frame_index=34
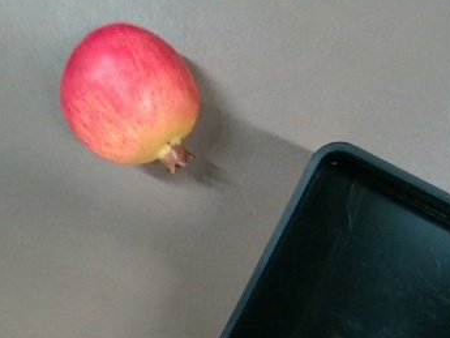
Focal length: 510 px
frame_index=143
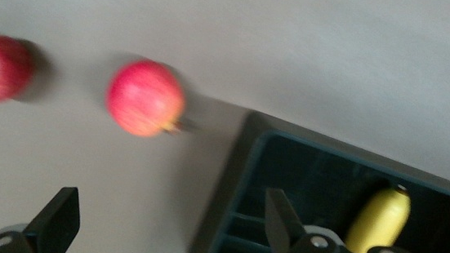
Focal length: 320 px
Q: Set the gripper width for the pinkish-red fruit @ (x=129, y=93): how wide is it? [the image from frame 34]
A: 7.7 centimeters.
